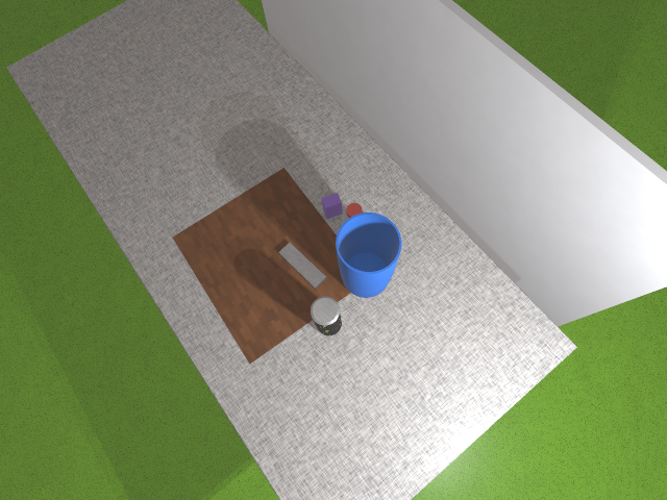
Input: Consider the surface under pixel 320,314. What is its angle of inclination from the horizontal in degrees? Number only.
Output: 1
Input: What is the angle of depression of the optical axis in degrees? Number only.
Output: 70
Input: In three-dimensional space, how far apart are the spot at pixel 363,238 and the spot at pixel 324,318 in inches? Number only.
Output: 8
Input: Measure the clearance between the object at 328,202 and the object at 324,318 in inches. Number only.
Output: 8
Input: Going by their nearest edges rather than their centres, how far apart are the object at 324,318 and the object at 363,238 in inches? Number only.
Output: 2
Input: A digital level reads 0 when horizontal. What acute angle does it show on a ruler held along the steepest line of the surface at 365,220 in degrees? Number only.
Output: 89
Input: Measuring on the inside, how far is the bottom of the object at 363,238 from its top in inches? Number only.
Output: 8
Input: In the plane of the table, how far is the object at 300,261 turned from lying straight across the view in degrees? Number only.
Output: 45
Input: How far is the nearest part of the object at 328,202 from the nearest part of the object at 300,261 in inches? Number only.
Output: 4
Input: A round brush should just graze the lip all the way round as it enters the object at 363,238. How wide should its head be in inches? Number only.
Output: 4
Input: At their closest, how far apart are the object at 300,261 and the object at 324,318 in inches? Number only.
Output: 2
